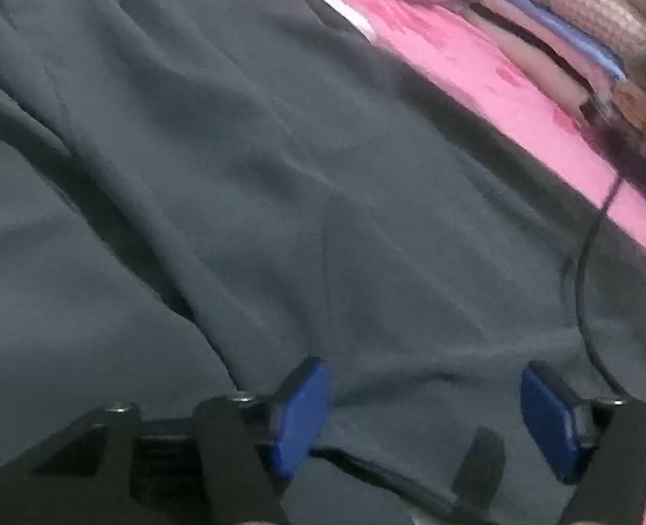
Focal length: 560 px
Please tell me the depth of the spot at pixel column 196, row 344 as seen from the camera. Report lengths in cm. 15 centimetres
how far is it the spot at pixel column 640, row 414 to the spot at pixel column 40, row 477
Report lengths in cm. 10 centimetres
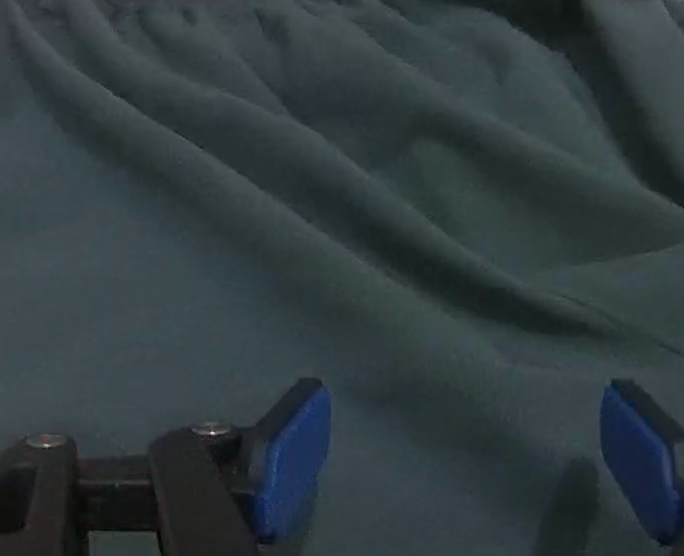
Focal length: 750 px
Please tell me the depth of the dark grey garment at pixel column 277, row 176 as seen from the camera. Report lengths in cm. 23 centimetres
how far is it the spot at pixel column 470, row 134 to the dark grey garment at pixel column 277, row 176
Report lengths in cm. 6 centimetres
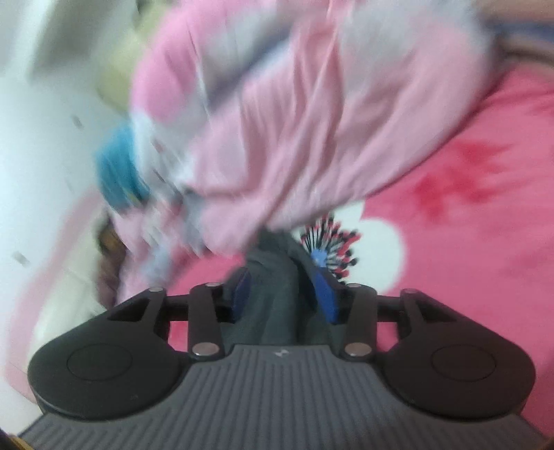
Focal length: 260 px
Please tell me the depth of the spot at pixel column 108, row 189 as seen from the camera. Report lengths in cm. 73 centimetres
how far is it the spot at pixel column 204, row 232 to the spot at pixel column 369, row 27
Report lengths in cm. 50 centimetres
